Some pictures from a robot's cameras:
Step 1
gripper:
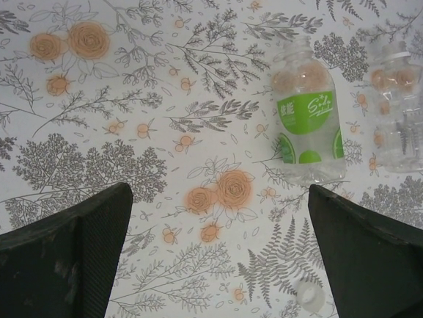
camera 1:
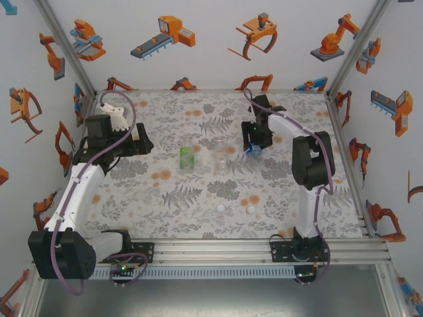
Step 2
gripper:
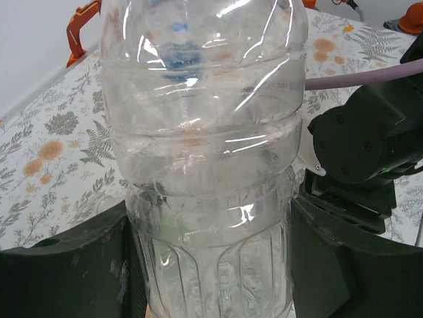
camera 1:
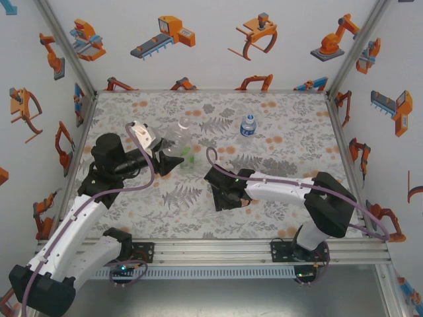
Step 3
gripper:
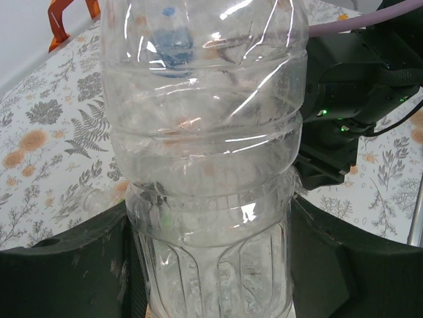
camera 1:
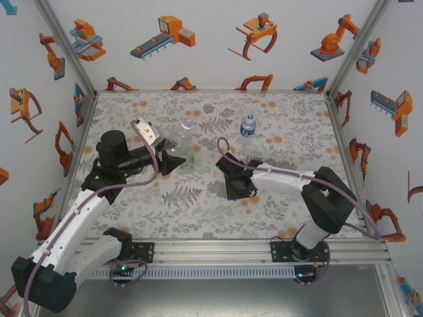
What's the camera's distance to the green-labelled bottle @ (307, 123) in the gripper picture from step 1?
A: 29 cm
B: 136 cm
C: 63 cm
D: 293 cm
A
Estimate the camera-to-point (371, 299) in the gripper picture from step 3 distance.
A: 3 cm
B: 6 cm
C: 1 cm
B
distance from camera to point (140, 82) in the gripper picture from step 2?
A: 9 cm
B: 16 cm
A
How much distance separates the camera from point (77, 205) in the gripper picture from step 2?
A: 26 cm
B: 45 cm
B
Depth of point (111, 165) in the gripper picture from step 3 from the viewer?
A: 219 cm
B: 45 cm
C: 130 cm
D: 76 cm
B
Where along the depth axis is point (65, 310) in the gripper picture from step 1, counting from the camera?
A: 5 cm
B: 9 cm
B
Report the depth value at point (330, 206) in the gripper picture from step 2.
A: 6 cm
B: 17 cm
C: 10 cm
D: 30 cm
D
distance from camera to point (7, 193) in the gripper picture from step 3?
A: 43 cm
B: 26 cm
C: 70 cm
A
